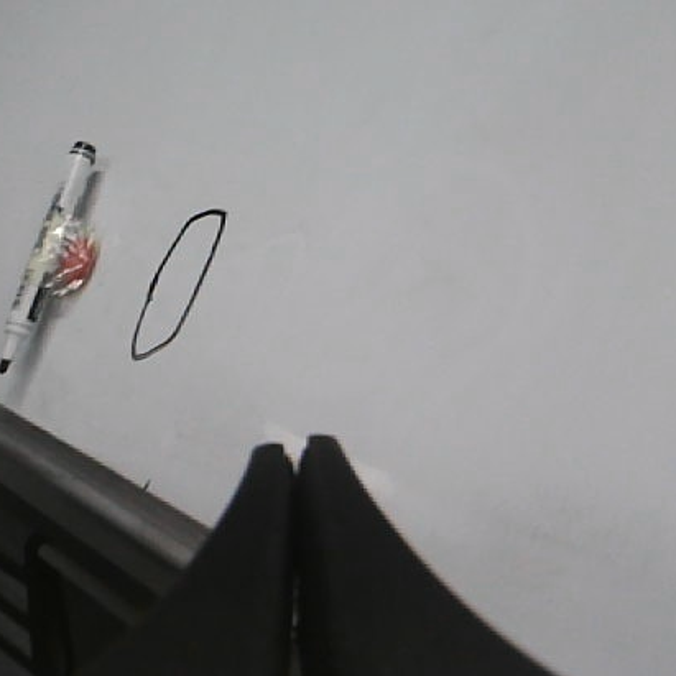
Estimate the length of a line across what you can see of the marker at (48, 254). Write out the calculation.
True size ≈ 13.7 cm
Endpoints: (2, 373), (90, 146)
Apparent size = √((90 − 2)² + (373 − 146)²) = 243 px
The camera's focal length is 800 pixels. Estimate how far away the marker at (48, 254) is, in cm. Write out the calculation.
Depth = focal length × true size / apparent size = 800 × 13.7 / 243 = 45.1 cm
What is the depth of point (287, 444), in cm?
34.0
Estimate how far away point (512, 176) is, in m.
0.326
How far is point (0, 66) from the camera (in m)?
0.591
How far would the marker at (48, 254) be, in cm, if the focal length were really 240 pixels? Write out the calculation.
Depth = focal length × true size / apparent size = 240 × 13.7 / 243 = 13.5 cm
